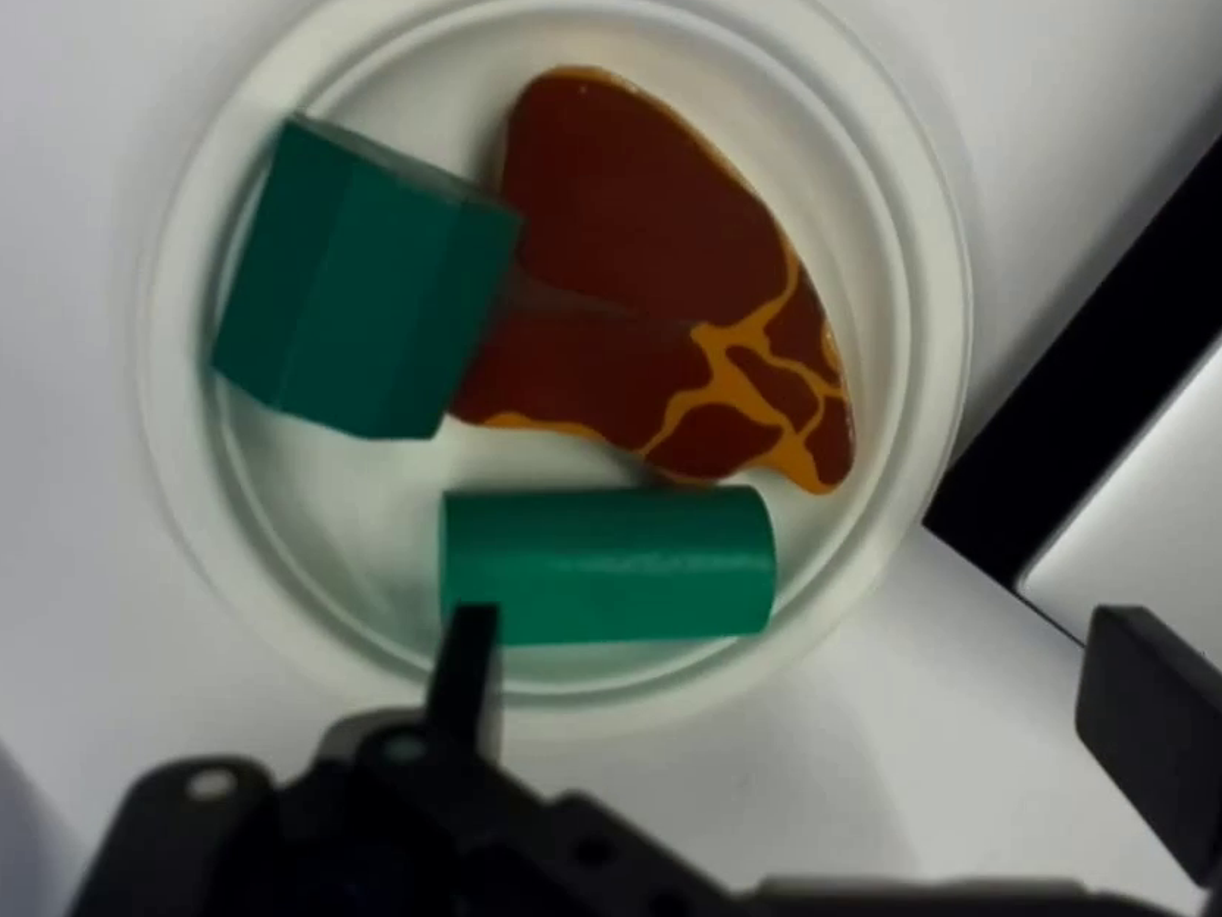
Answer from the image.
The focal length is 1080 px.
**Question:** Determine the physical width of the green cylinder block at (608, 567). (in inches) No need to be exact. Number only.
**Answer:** 1

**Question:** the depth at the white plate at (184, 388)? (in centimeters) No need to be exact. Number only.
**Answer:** 19

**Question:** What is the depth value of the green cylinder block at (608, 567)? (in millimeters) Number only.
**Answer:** 203

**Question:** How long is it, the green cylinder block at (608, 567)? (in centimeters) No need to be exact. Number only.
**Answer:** 6

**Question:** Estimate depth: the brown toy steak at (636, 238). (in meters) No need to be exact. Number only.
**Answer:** 0.20

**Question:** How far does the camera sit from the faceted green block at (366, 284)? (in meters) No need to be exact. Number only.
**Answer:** 0.17

